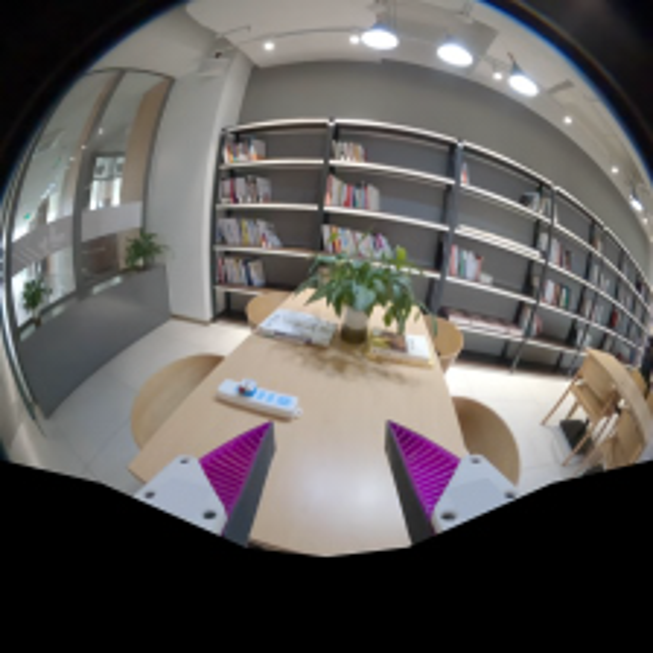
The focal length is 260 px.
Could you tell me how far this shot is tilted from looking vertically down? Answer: 64°
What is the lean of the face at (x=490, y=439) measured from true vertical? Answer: 19°
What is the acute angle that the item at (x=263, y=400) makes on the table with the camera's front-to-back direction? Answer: 82°
